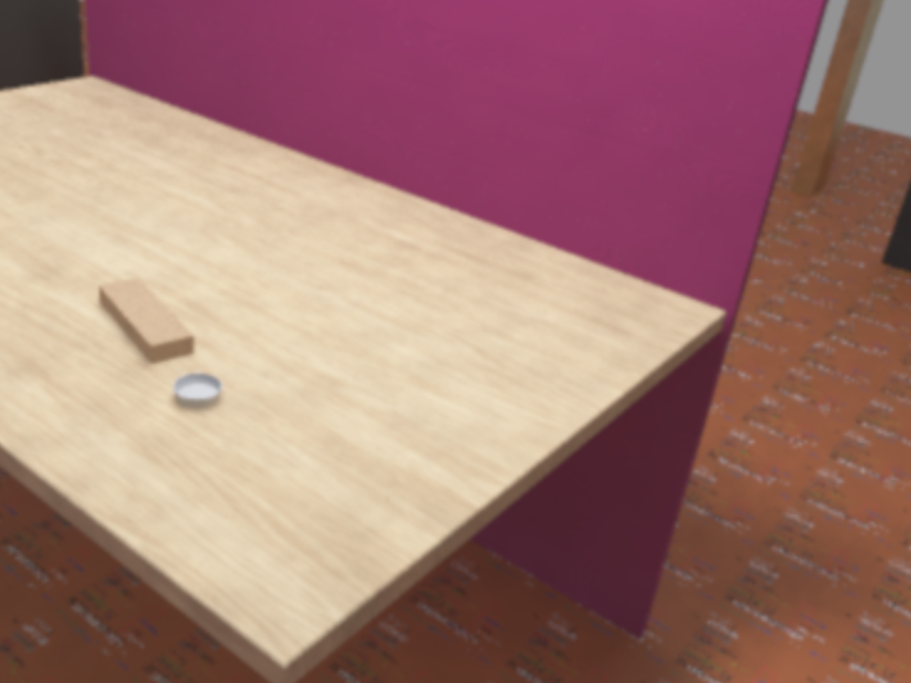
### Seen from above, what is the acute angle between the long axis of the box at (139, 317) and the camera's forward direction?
42°

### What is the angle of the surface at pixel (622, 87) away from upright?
0°

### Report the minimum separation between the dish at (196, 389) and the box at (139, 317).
57 mm

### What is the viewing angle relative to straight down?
61°

